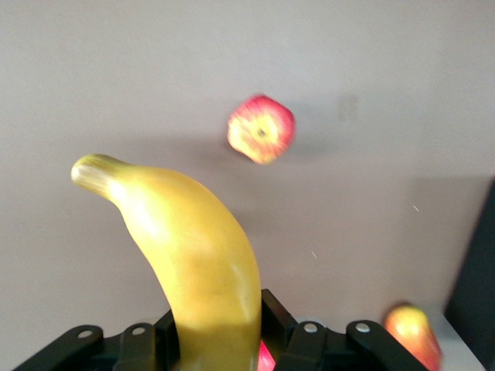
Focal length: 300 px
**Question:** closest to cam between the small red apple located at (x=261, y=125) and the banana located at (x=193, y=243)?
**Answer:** The banana.

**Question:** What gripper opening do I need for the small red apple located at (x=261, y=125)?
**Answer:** 6.4cm.

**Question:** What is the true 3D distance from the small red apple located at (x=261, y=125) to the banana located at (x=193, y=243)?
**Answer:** 20.7cm.

